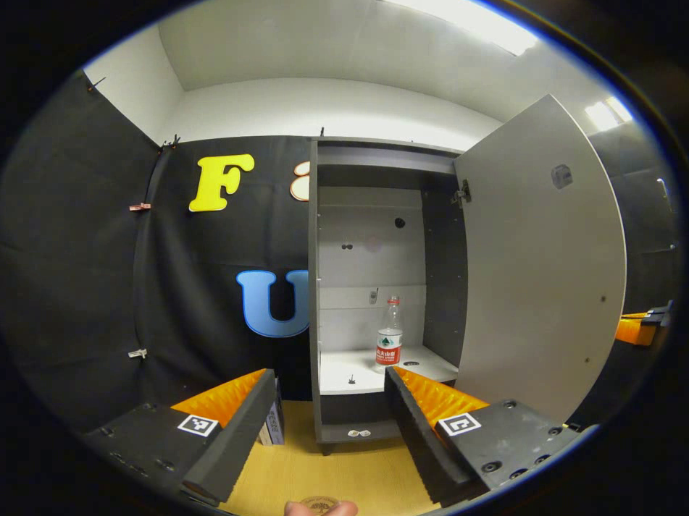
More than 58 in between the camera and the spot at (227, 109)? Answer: No
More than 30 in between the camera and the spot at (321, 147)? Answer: No
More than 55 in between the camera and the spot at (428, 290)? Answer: No
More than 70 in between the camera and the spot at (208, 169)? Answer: No
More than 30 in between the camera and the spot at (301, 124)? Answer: Yes
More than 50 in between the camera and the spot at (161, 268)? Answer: No
